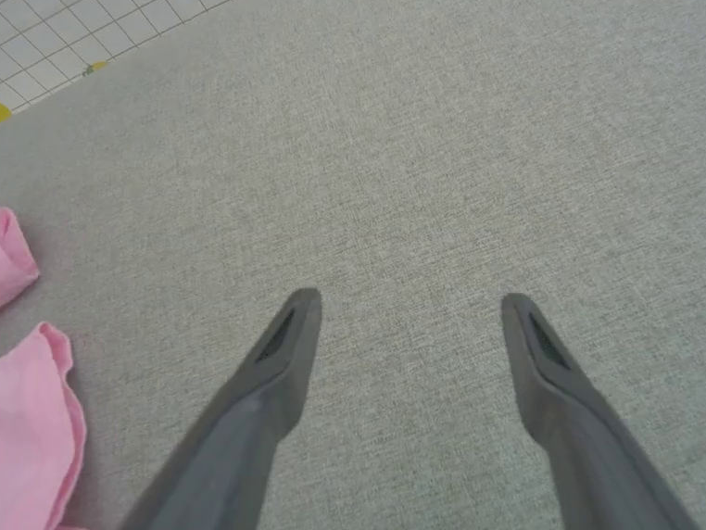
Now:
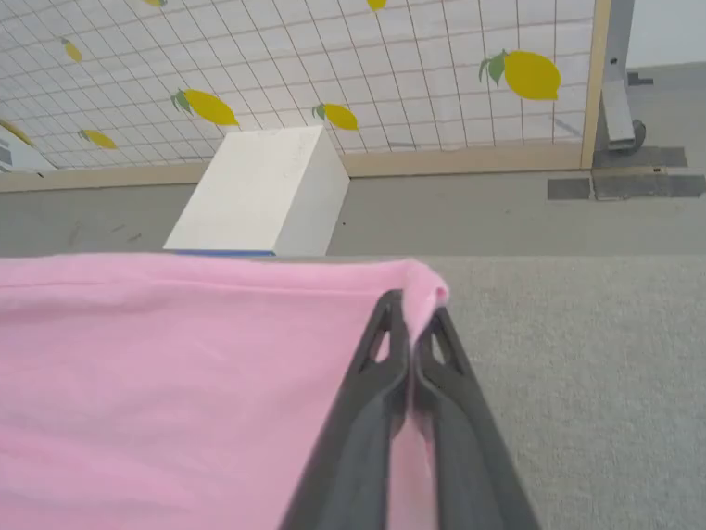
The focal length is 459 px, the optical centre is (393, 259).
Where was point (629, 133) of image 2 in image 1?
hidden
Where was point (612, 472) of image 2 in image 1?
[258, 46]
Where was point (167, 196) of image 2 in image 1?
out of view
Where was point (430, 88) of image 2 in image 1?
[179, 13]
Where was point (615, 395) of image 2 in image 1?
[261, 16]
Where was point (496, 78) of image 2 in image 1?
out of view
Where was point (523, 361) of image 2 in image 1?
[199, 36]
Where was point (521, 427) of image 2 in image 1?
[196, 61]
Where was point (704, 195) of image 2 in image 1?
hidden
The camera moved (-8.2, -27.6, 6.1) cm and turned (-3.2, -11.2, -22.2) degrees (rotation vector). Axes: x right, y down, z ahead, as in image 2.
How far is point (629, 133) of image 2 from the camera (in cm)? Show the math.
In image 1: hidden, so can't triangulate
Estimated depth ≈ 74.4 cm
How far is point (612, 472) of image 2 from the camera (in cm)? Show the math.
In image 1: (258, 46)
Lens distortion: small
Without the rotation = (258, 46) rotated by (3.2, 11.2, 22.2) degrees = (442, 0)
Parallax in y = 0 − 472 = -472 px
Pixels from centre = 0 − 259 = -259 px
Depth = (focal length × move down − pixels from centre × move ahead) / parallax = (459 × (-27.6) − (-259) × 6.1) / (-472) = (-12668.4 − (-1579.9)) / (-472) = -11088.5 / (-472) = 23.5 cm
